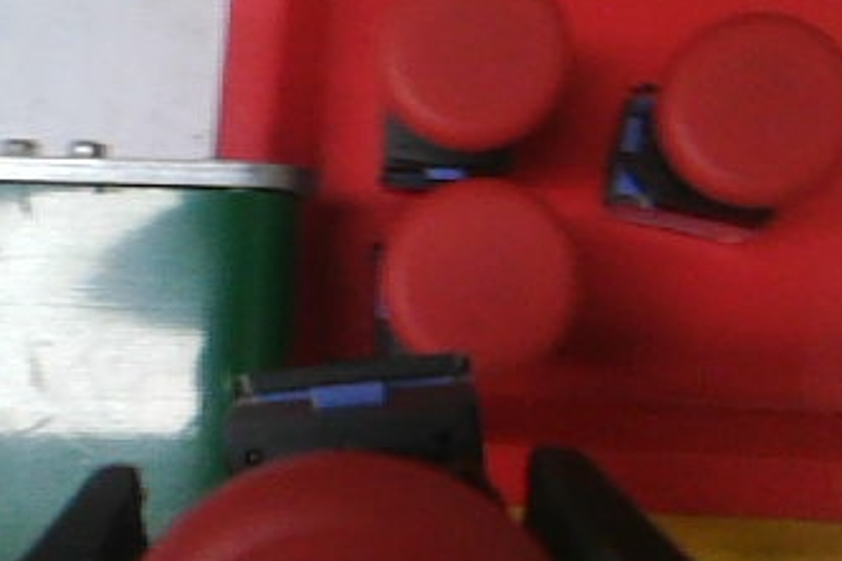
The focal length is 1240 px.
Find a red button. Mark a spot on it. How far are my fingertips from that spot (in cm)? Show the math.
Where the fingertips would meet: at (357, 557), depth ≈ 11.7 cm
Red button: at (471, 41), depth ≈ 23.7 cm
Forward = object depth - fingertip depth = 23.7 - 11.7 = 12.0 cm
Right of the fingertips ≈ 2.5 cm
Down from the fingertips ≈ -6.5 cm
Straight-line distance = sqrt(forward^2 + right^2 + down^2) = sqrt(12.0^2 + 2.5^2 + (-6.5)^2) = 13.9 cm
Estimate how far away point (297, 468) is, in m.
0.092
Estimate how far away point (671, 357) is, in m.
0.299
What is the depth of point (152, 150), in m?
0.309
